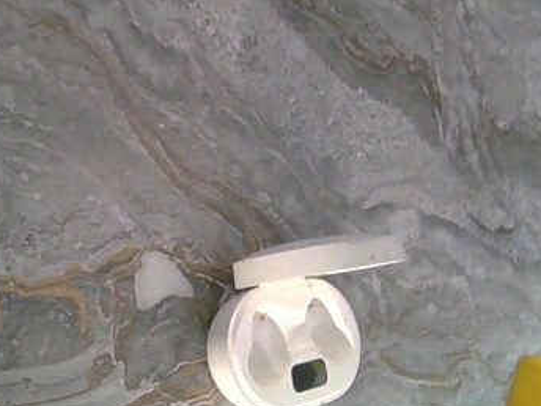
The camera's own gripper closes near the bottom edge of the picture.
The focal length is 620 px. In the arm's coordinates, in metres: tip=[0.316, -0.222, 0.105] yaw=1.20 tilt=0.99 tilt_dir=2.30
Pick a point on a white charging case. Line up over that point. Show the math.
White charging case: pixel (287, 346)
Going straight down, the gripper lands at: (2, 404)
Gap right in the picture ≈ 0.084 m
Gap up in the picture ≈ 0.018 m
Picture right, in the arm's axes = (cos(yaw), sin(yaw)) = (cos(1.20), sin(1.20)) = (0.362, 0.932)
Picture up, in the arm's axes = (-sin(yaw), cos(yaw)) = (-0.932, 0.362)
Move = gap right * picture right + gap up * picture up = 0.084 * (0.362, 0.932) + 0.018 * (-0.932, 0.362) = (0.014, 0.085) m
Target = tip + move = (0.316, -0.222) + (0.014, 0.085) = (0.330, -0.137) m
Distance to move = sqrt(0.014^2 + 0.085^2) = 0.086 m
Lined up to begin with (within 0.02 m)? 0.086 >= 0.02, so no
